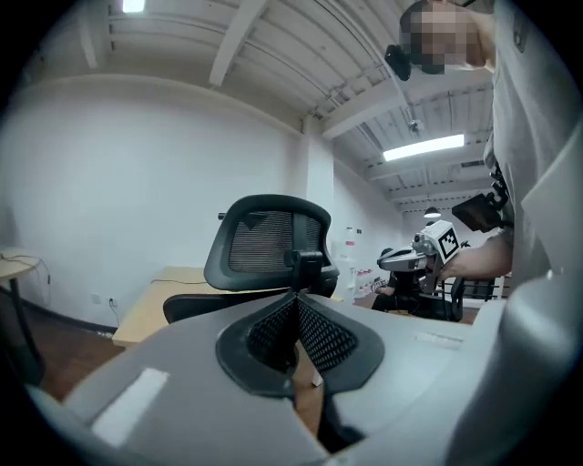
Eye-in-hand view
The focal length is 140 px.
For this image, determine the depth of point (205, 256). Use inches. Answer in a sentence. From the lens, point (205, 256) is about 44.6 inches away.
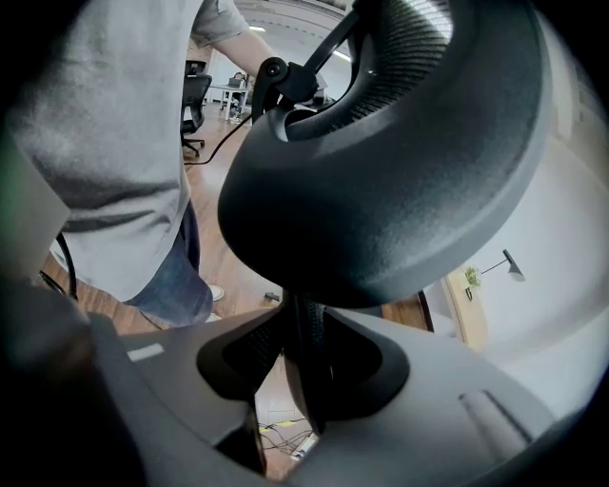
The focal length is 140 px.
For this image, determine the depth of point (201, 145). Use inches. Answer in a sentence. From the lens, point (201, 145) is about 63.3 inches away.
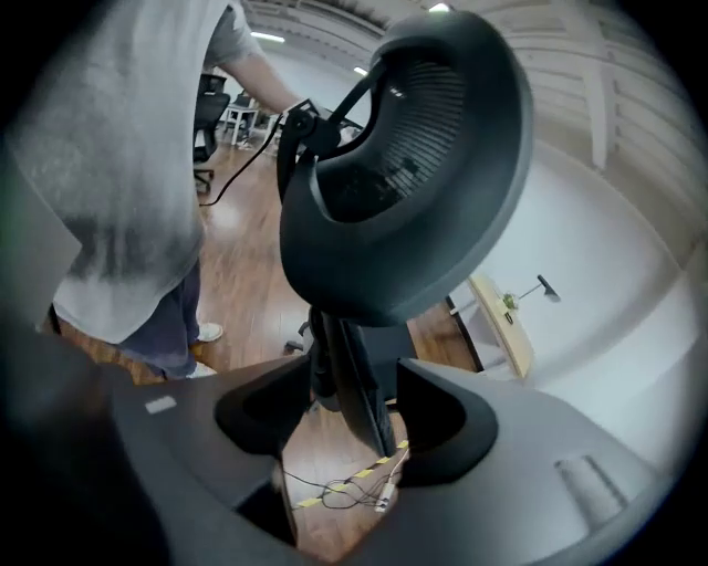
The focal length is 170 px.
For this image, determine the depth of point (505, 341). Use inches. Answer in a sentence. From the lens, point (505, 341) is about 32.5 inches away.
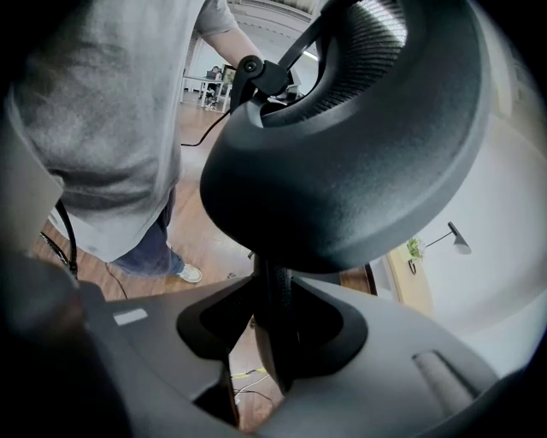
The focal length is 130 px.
For this image, determine the depth of point (205, 149). Use inches. Answer in a sentence. From the lens, point (205, 149) is about 62.7 inches away.
